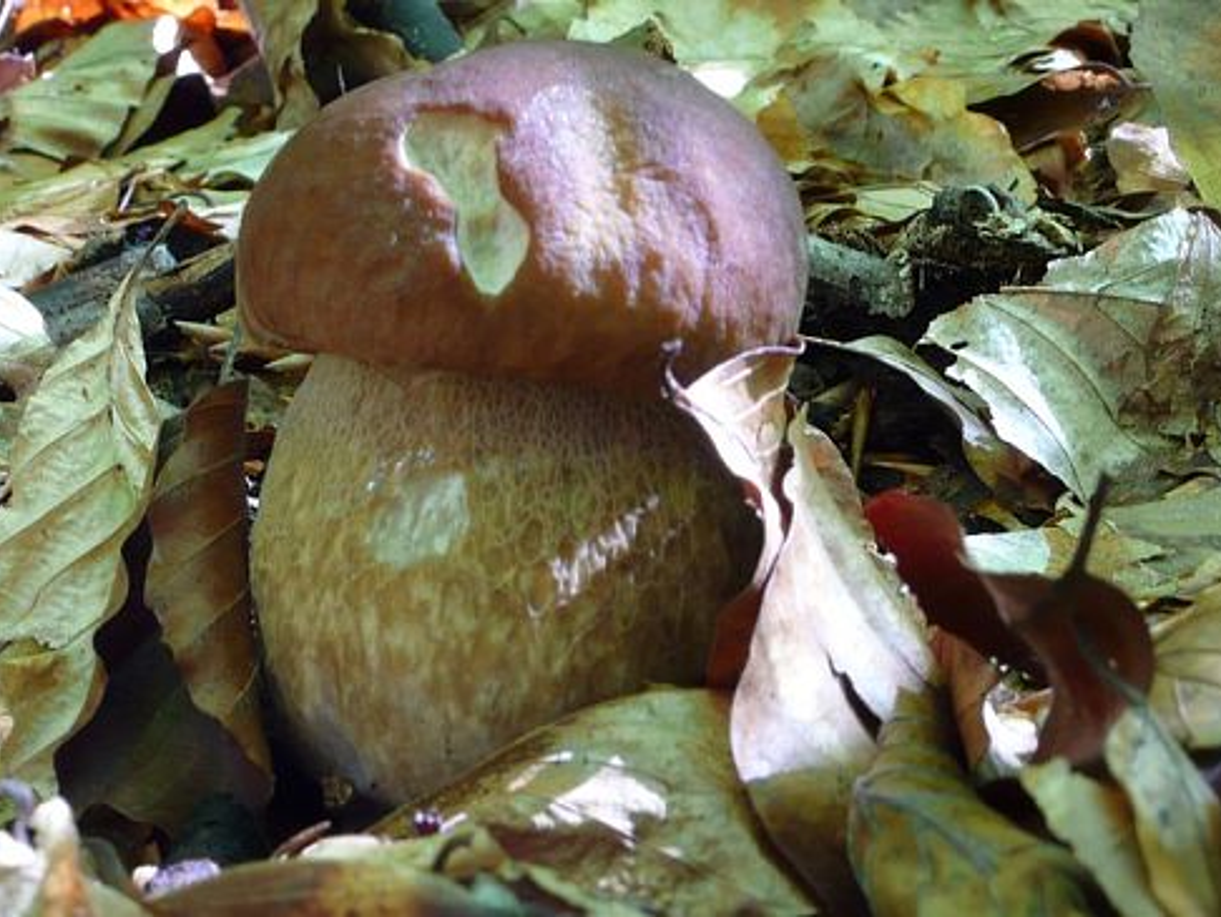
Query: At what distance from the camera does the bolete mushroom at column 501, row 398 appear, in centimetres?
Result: 33.5
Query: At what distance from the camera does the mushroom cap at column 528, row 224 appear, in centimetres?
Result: 30.5
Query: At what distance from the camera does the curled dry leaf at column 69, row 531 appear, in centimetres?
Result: 35.6
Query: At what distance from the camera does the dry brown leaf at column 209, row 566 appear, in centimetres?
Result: 35.7
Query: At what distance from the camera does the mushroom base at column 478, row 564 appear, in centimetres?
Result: 32.7
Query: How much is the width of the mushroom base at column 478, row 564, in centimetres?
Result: 6.5
